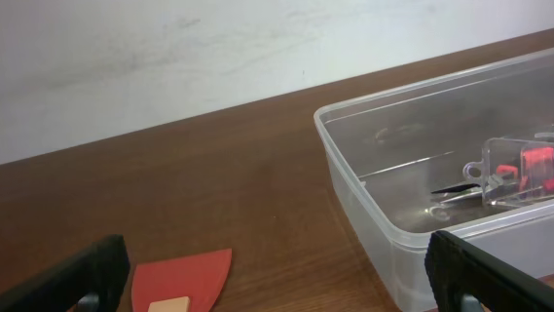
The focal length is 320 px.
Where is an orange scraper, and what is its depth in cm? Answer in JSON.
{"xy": [191, 276], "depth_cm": 29.1}
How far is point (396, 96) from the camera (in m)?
0.330
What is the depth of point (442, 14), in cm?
61.8
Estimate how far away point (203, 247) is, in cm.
32.8
